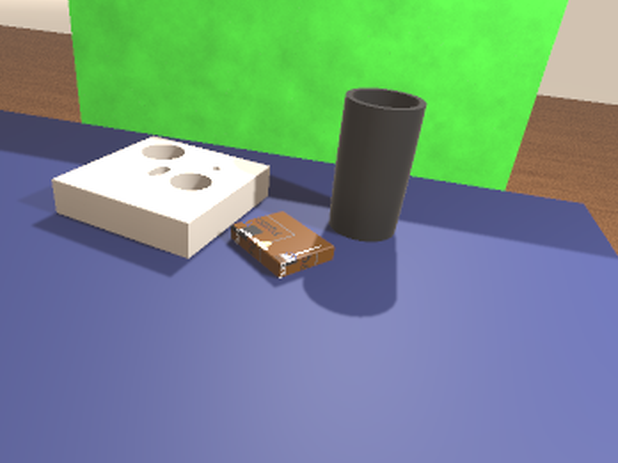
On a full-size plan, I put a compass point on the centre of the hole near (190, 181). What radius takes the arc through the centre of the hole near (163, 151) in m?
0.064 m
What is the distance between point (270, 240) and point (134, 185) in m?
0.109 m
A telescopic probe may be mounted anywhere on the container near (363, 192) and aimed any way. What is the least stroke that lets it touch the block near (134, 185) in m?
0.058 m
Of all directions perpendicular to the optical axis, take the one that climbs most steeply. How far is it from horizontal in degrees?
61°
